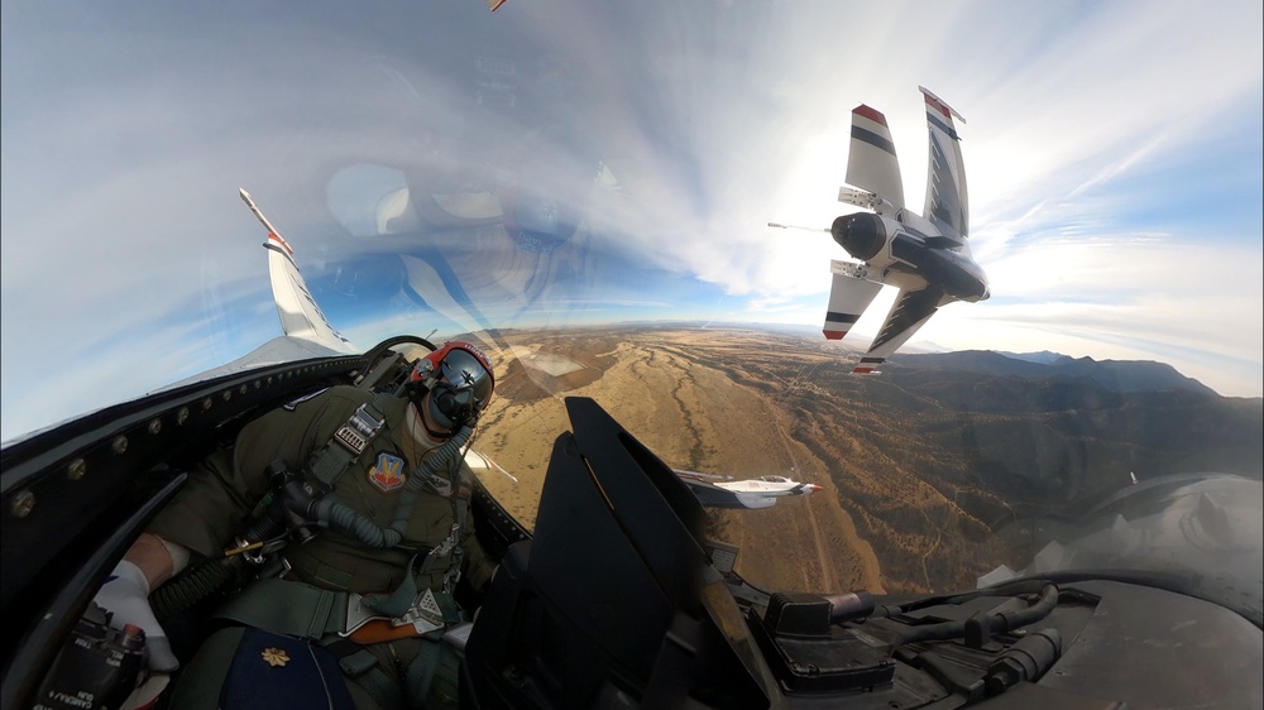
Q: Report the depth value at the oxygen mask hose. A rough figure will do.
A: 1195 mm
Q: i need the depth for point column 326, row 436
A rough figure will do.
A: 1230 mm
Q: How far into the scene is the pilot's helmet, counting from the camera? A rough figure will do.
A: 1220 mm
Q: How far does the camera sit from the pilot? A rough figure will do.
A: 1201 mm
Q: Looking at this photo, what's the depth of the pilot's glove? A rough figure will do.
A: 811 mm
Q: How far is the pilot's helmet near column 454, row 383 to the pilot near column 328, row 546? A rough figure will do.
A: 445 mm
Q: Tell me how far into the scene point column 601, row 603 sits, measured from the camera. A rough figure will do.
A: 652 mm
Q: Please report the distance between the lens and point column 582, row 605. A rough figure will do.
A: 667 mm
